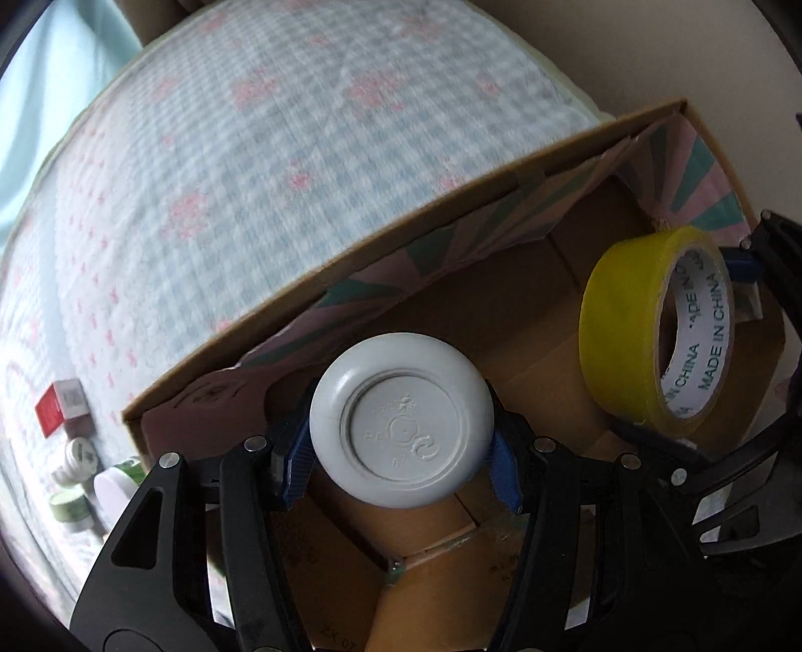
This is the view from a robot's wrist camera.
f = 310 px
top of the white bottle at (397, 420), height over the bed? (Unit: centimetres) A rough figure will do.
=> ~9 cm
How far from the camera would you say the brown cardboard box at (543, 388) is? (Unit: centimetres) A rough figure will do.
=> ~17 cm
